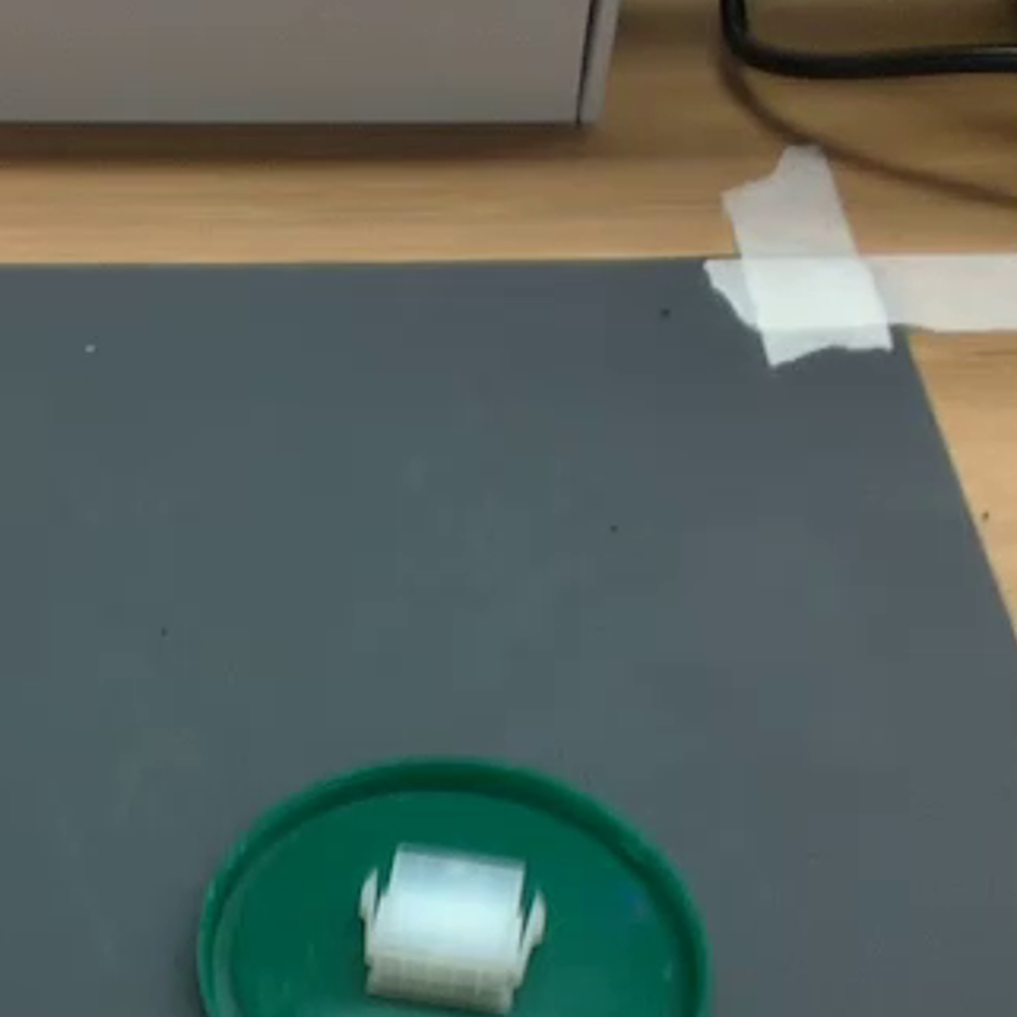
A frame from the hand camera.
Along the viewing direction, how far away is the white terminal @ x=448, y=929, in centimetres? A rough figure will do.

Looking through the camera, the white terminal @ x=448, y=929 is about 32 cm away.

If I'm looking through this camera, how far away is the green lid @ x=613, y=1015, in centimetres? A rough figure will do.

Measured from the camera, the green lid @ x=613, y=1015 is 32 cm away.

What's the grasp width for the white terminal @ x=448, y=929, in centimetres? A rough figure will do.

Measured across, the white terminal @ x=448, y=929 comes to 3 cm.

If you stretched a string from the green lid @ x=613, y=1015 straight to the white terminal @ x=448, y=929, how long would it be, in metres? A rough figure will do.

Measured point to point, the green lid @ x=613, y=1015 and the white terminal @ x=448, y=929 are 0.03 m apart.

